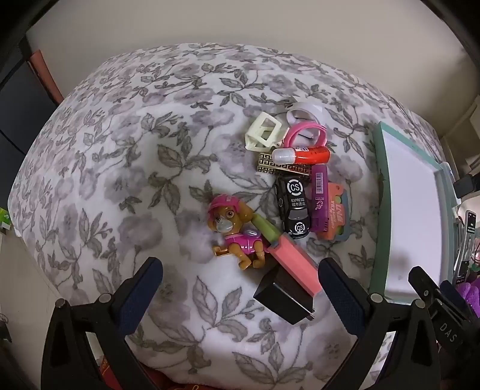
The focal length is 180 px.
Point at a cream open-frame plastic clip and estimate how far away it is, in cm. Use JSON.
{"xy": [264, 133], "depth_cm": 21.9}
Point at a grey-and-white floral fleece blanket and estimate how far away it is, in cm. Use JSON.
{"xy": [105, 180], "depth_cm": 22.1}
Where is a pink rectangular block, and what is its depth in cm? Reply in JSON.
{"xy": [295, 264], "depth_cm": 15.4}
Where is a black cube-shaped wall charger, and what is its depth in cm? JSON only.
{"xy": [283, 295], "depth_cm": 13.8}
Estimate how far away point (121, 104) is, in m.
0.28
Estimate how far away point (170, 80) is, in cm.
30.4
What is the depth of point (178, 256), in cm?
19.0
